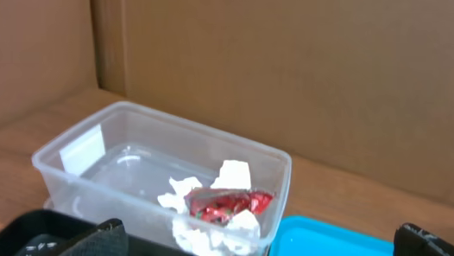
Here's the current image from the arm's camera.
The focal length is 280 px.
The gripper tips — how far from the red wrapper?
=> Estimated at 0.318 m.
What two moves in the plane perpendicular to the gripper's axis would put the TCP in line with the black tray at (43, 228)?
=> It's 0.285 m to the left and 0.196 m down.
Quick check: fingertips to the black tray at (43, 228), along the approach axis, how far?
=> Approx. 0.200 m.
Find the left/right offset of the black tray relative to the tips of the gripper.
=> Something like 0.285 m to the left.
